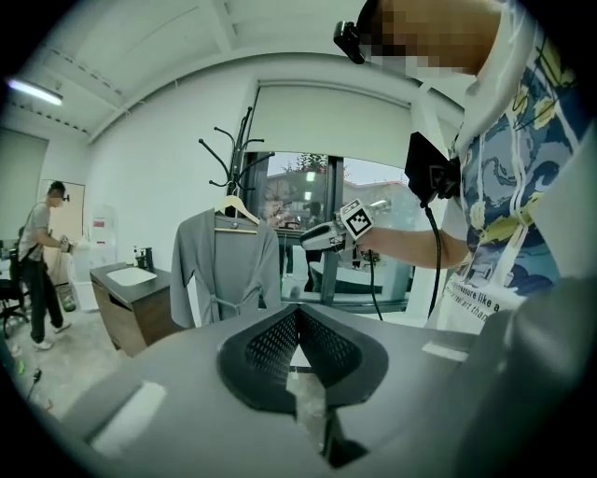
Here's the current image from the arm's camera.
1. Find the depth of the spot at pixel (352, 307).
113.3 cm
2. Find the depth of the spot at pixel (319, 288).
116.3 cm
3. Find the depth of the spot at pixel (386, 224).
111.2 cm
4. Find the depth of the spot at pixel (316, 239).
37.2 cm
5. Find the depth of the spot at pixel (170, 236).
87.4 cm
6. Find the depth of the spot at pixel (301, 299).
117.9 cm
